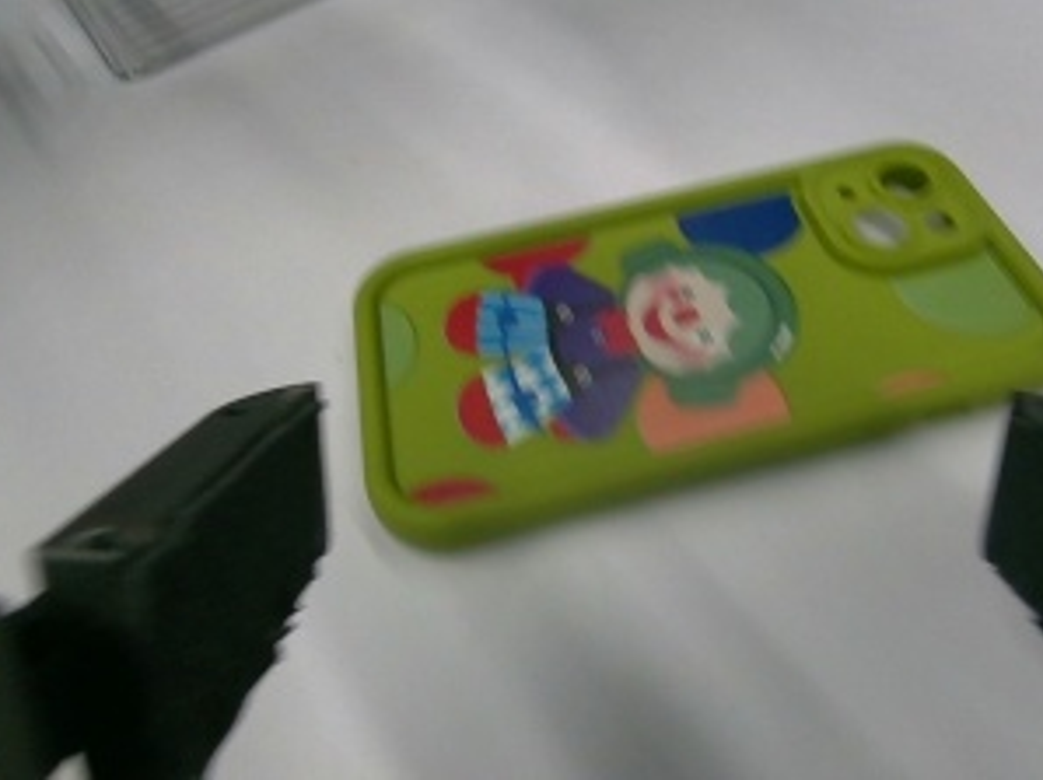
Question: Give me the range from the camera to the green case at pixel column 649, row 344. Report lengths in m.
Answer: roughly 0.165 m

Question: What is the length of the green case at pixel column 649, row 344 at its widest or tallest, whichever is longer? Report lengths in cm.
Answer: roughly 14.9 cm

